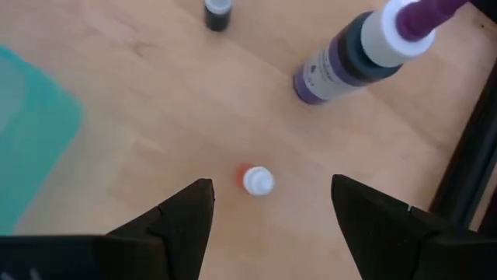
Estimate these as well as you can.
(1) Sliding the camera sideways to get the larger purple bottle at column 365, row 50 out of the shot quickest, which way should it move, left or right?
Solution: left
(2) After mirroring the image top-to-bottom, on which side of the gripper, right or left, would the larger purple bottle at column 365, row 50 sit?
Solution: right
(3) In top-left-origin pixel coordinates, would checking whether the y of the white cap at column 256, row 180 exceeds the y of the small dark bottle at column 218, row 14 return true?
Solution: yes
